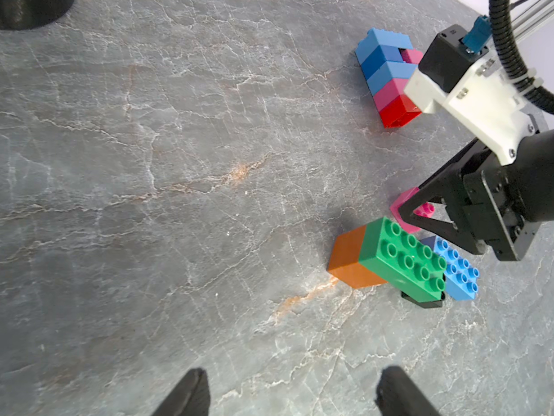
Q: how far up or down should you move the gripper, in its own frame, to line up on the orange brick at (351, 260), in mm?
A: Move 43mm down.
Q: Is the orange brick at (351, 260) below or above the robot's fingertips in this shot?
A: The orange brick at (351, 260) appears above the robot's fingertips in the shot.
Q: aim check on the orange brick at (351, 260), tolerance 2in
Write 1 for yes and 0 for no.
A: 0
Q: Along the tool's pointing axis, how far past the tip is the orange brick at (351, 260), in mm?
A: About 124mm along the axis.
